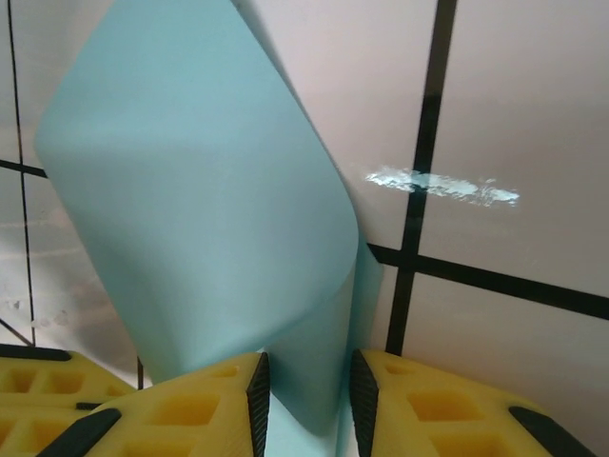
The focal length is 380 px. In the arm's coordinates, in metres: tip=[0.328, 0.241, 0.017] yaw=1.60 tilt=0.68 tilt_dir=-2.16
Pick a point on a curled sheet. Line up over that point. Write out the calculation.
Curled sheet: pixel (193, 175)
Where the gripper would land: (321, 365)
Gap right in the image ≈ -0.042 m
Gap up in the image ≈ 0.050 m
Image right, in the arm's axes = (cos(yaw), sin(yaw)) = (cos(1.60), sin(1.60)) = (-0.029, 1.000)
Image up, in the arm's axes = (-sin(yaw), cos(yaw)) = (-1.000, -0.029)
Move = gap right × image right + gap up × image up = -0.042 × (-0.029, 1.000) + 0.050 × (-1.000, -0.029) = (-0.049, -0.043) m
New position = tip + move = (0.328, 0.241) + (-0.049, -0.043) = (0.279, 0.198) m
Distance to move = √((-0.049)² + (-0.043)²) = 0.065 m
Lined up before the move (within 0.02 m)? 0.065 ≥ 0.02, so no
